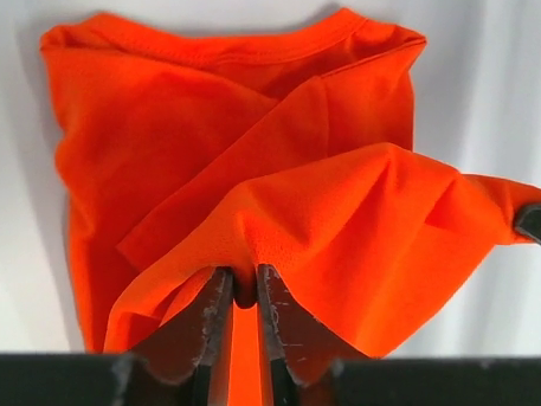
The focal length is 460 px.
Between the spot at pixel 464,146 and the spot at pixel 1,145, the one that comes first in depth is the spot at pixel 1,145.
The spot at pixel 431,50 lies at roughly 0.319 metres from the camera.
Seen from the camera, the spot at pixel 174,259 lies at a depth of 0.143 metres.
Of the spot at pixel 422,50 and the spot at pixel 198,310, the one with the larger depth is the spot at pixel 422,50.
